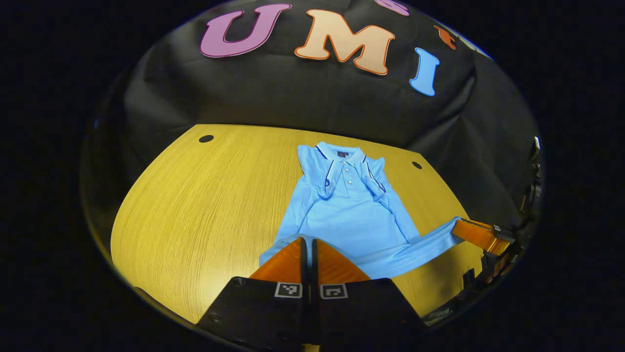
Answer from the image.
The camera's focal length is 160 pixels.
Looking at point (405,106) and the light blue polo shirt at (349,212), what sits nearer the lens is the light blue polo shirt at (349,212).
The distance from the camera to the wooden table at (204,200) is 262 millimetres.
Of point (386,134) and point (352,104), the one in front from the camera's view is point (352,104).
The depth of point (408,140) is 631 millimetres.
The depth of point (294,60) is 351 millimetres.
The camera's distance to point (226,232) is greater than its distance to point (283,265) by 132 millimetres.
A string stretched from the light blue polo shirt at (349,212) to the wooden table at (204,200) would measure 300 millimetres.
